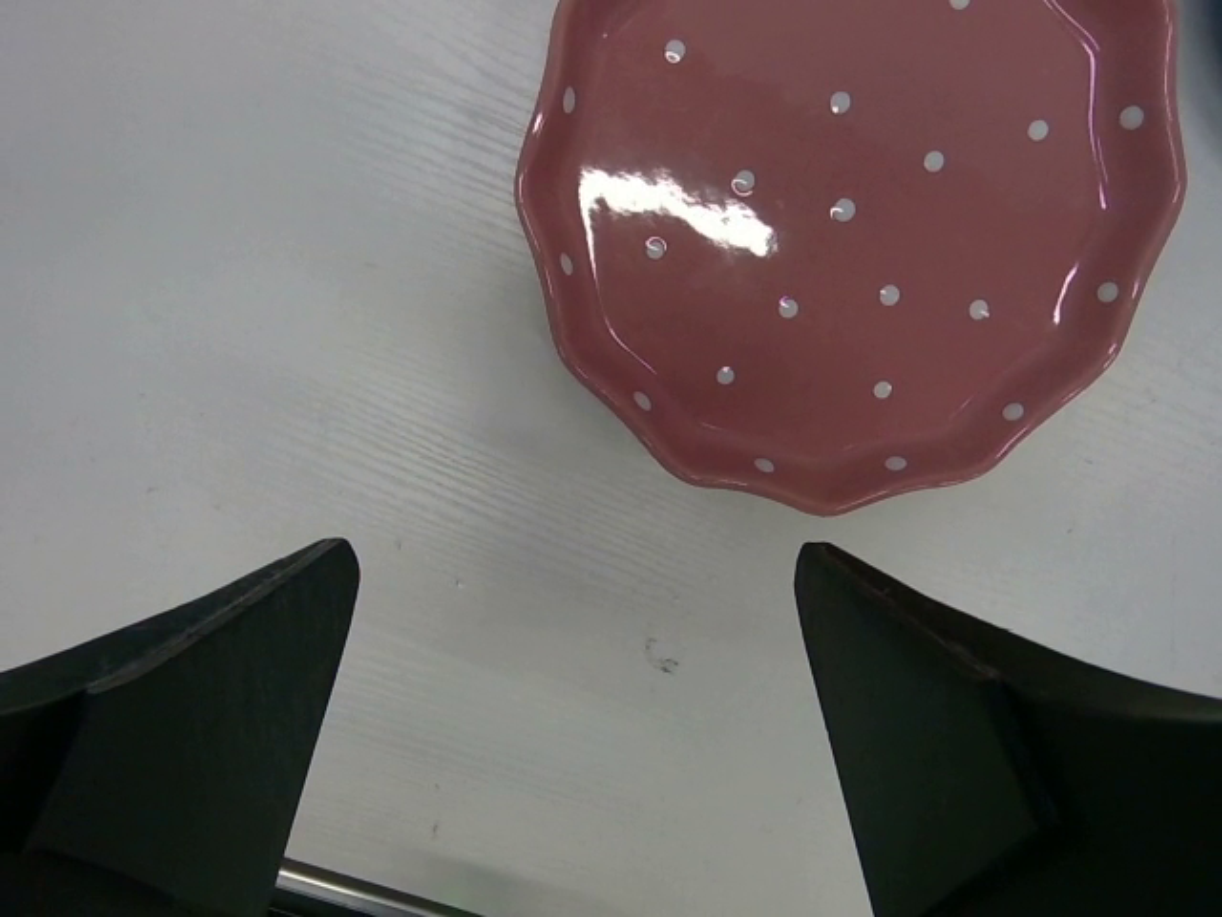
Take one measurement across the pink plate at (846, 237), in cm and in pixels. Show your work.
Physical size: about 18.7 cm
Edges: (535, 256), (1156, 256)
Apparent size = 1156 - 535 = 621 px
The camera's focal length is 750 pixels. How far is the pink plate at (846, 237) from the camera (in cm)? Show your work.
Depth = focal length * physical size / apparent size = 750 * 18.7 / 621 = 22.6 cm
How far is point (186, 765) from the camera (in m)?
0.090
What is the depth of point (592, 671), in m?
0.281
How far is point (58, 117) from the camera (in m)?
0.227
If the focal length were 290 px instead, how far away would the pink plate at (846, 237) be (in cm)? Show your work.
Depth = focal length * physical size / apparent size = 290 * 18.7 / 621 = 8.7 cm
